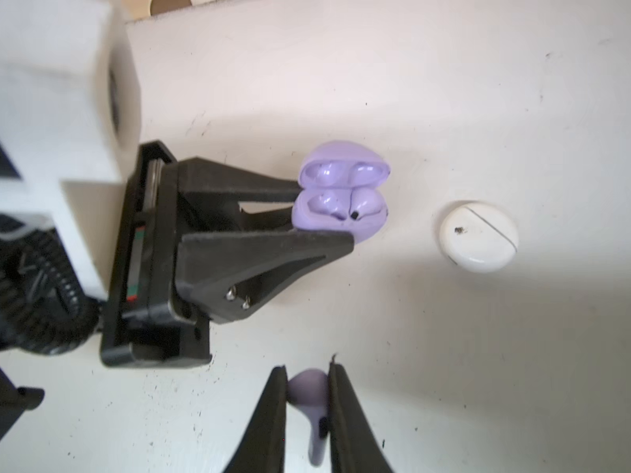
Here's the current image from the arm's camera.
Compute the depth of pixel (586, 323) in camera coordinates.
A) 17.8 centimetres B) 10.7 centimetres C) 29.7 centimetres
A
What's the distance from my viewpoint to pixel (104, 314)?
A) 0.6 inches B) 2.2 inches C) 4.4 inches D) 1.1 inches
C
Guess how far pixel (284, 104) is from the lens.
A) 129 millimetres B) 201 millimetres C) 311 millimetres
C
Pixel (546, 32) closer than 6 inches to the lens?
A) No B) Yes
A
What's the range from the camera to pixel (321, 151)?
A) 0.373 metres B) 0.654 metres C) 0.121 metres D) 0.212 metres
C
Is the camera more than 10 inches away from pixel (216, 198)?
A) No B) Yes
A
